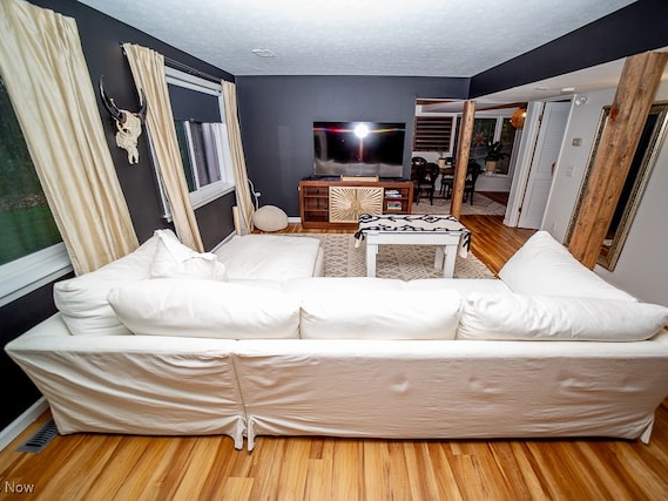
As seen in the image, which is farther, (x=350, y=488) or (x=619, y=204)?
(x=619, y=204)

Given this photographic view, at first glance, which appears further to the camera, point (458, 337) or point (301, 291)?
point (301, 291)

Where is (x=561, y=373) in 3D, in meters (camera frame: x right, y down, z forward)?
(0.99, 0.54, 1.20)

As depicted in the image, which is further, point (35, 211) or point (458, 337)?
point (35, 211)

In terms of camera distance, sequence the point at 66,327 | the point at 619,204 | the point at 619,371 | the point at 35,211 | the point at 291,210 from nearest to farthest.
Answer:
the point at 619,371, the point at 66,327, the point at 35,211, the point at 619,204, the point at 291,210

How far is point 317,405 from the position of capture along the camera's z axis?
1.34 m

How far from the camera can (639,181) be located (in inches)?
100

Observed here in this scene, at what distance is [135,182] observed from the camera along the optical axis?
94.7 inches

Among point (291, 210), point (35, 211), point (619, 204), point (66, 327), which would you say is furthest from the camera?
point (291, 210)

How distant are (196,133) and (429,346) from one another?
3800mm

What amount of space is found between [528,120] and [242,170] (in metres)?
4.45

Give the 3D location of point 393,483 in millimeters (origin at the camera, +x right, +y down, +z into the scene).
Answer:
(271, 1046, 1268)

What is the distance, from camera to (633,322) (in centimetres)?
118

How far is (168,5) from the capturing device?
1.93 m

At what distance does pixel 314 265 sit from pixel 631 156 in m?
2.30

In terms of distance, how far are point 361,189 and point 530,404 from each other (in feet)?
12.0

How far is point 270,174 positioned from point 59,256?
11.0 ft

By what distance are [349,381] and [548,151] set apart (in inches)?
190

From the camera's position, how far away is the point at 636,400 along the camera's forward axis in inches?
50.0

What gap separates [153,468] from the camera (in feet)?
4.47

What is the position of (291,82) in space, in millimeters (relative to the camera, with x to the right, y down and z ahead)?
(-630, -2543, 4342)

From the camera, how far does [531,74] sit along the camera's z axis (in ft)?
8.79

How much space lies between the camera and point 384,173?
478 centimetres
